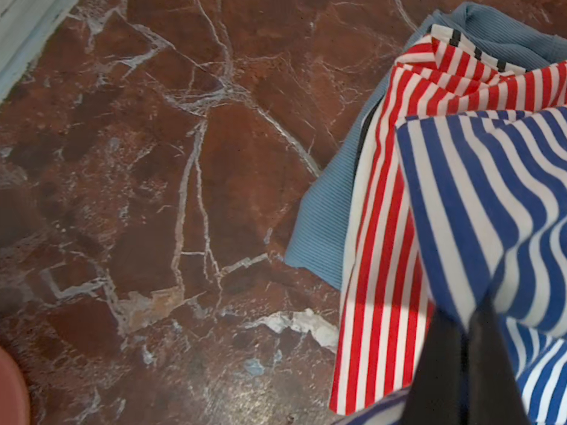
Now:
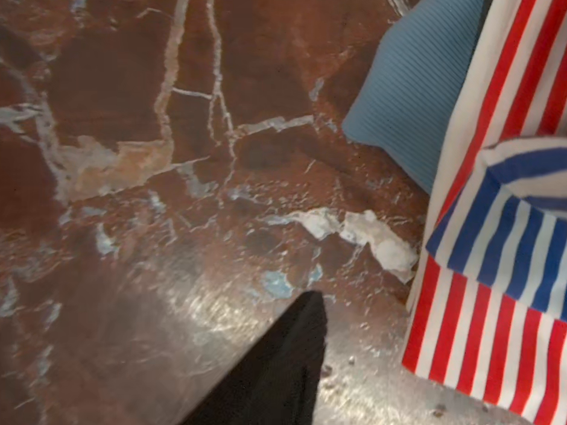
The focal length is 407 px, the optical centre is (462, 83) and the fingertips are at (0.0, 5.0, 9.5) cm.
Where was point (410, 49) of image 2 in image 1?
[319, 205]
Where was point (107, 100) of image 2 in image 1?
[143, 267]
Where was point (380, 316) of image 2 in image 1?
[321, 378]
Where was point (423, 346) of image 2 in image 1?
[339, 399]
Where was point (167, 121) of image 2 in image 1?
[179, 273]
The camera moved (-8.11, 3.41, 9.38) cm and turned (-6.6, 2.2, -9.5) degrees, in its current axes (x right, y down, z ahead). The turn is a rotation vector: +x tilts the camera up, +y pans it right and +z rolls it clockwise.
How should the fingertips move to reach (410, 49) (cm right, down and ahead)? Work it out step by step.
Same point in image 1: (319, 205)
Lens distortion: small
With the camera's turn undone = (319, 205) rotated by (6.6, -2.2, 9.5) degrees = (291, 131)
Parallax in x = 291 - 410 = -119 px
Pixels from centre = 291 - 462 = -171 px
Depth = (focal length × move right - pixels from centre × move ahead) / parallax = (407 × (-8.11) - (-171) × 9.38) / (-119) = (-3300.77 - (-1603.98)) / (-119) = -1696.79 / (-119) = 14.3 cm
Right of the camera = (x - centre x) × depth / focal length = (410 - 462) × 14.3 / 407 = -1.8 cm
Down from the camera = (y - centre y) × depth / focal length = (49 - 83) × 14.3 / 407 = -1.2 cm
Offset = (right, down, depth) - fingertips = (-1.8, -1.2, 14.3) - (0.0, 5.0, 9.5) = (-1.8, -6.2, 4.8) cm
Between the fingers? no
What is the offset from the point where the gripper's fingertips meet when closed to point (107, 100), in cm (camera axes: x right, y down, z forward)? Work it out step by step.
Same point in image 1: (143, 267)
Lens distortion: small, but non-square pixels can throw off triangulation
Depth by eye ≈ 13.8 cm
Right of the camera = (x - centre x) × depth / focal length = (107 - 462) × 13.8 / 407 = -12.0 cm
Down from the camera = (y - centre y) × depth / focal length = (100 - 83) × 13.8 / 407 = 0.6 cm
Offset = (right, down, depth) - fingertips = (-12.0, 0.6, 13.8) - (0.0, 5.0, 9.5) = (-12.0, -4.4, 4.3) cm
Between the fingers? no
